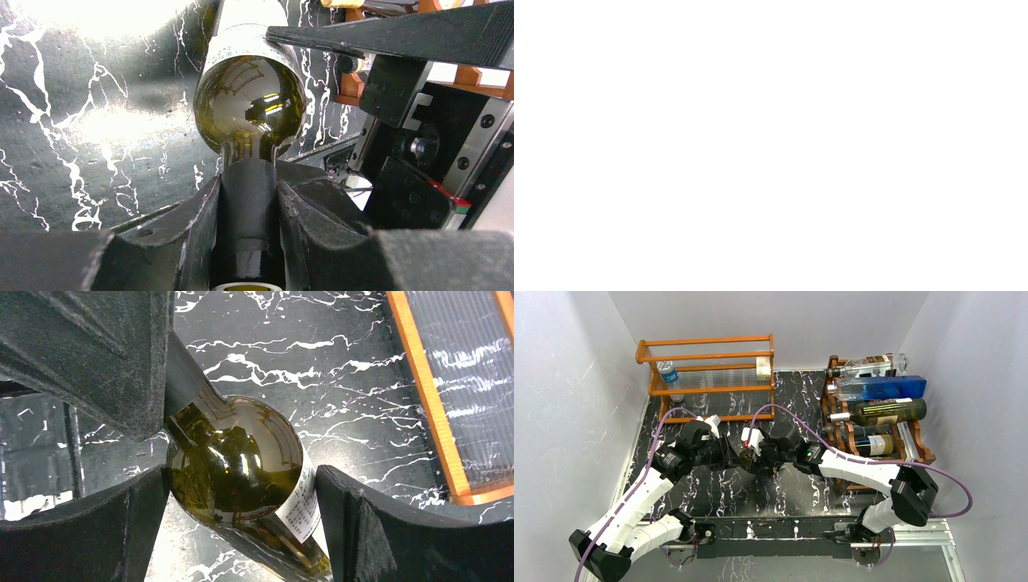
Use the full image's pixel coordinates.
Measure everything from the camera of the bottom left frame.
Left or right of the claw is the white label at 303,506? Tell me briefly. Relative to the end effector, the white label at 303,506 falls on the right.
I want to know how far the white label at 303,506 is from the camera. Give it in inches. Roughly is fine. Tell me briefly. In camera coordinates, the white label at 303,506 has a depth of 5 in.
